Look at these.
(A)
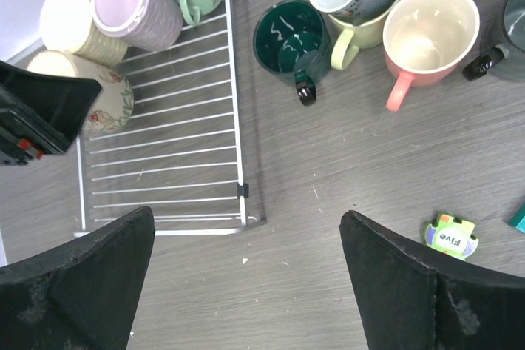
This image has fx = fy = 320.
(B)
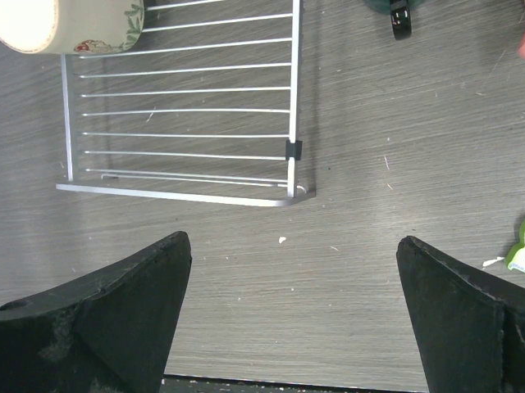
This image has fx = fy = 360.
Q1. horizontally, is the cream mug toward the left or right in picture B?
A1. left

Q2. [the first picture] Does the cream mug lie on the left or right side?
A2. right

